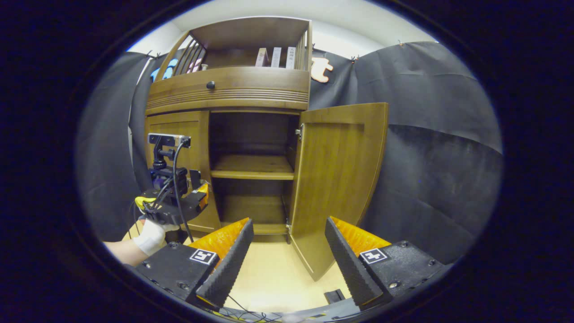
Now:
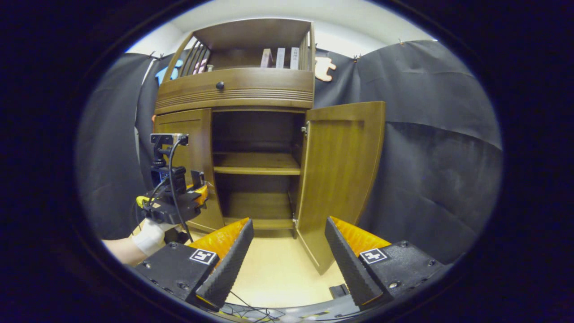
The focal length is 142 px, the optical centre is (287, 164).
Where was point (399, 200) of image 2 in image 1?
[396, 203]
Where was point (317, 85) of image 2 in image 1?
[313, 86]
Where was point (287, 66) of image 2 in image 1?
[282, 66]
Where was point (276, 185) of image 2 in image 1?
[270, 189]
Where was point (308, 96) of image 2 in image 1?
[303, 97]
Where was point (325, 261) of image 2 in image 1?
[320, 267]
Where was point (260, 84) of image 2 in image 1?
[254, 84]
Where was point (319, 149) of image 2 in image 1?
[314, 153]
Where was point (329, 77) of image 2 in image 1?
[325, 78]
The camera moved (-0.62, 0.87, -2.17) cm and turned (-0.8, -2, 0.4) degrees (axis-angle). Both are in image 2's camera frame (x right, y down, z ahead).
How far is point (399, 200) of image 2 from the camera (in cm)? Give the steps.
In image 1: (396, 203)
Lens distortion: too large to triangulate
Depth by eye ≈ 64.8 cm
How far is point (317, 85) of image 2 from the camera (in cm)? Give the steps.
In image 1: (313, 86)
Lens distortion: too large to triangulate
Depth by eye ≈ 88.5 cm
